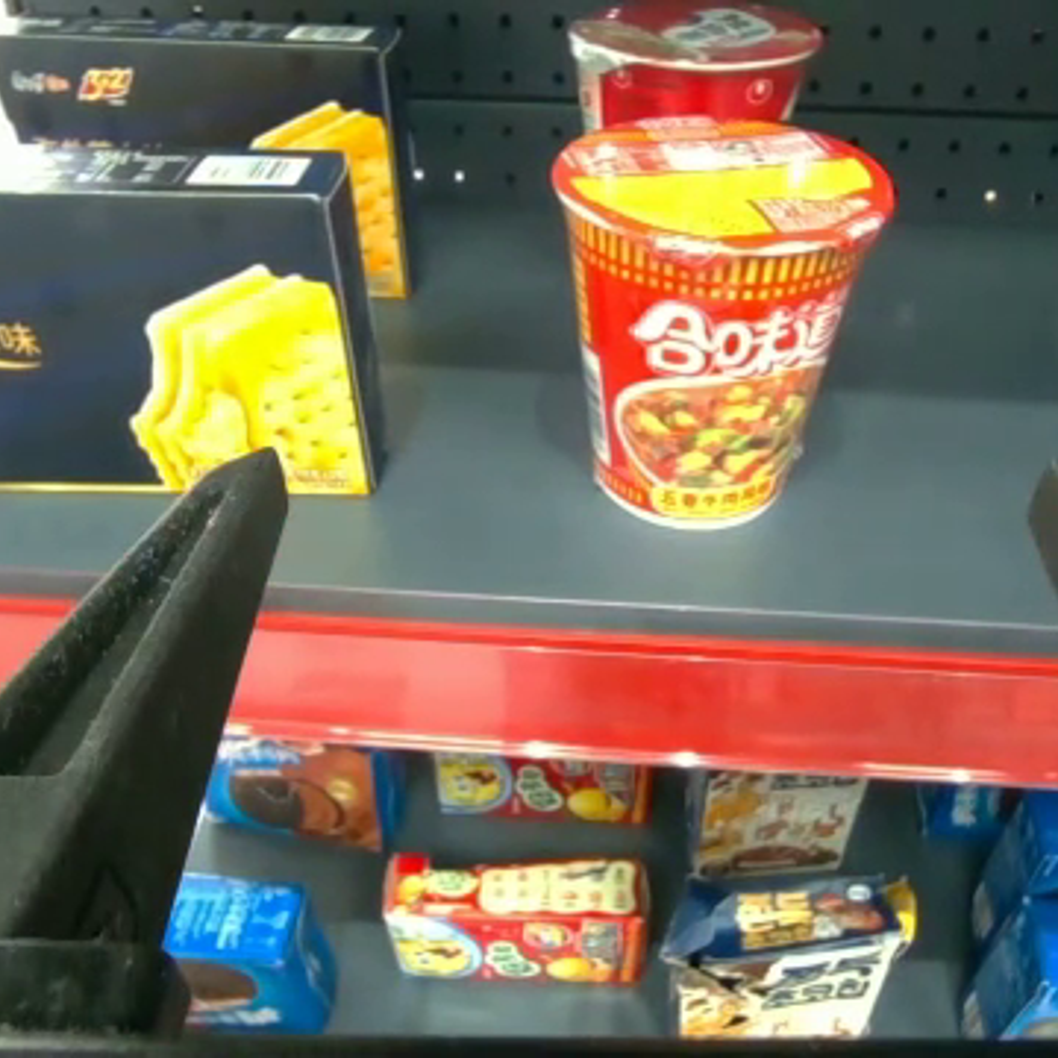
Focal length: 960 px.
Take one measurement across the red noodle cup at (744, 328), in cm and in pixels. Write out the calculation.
Physical size: about 11.5 cm
Edge pixels: (715, 123), (769, 504)
Size in the image = sqrt((769 - 715)^2 + (504 - 123)^2) = 385 px
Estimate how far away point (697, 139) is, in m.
0.279
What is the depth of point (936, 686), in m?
0.266
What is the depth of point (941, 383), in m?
0.363
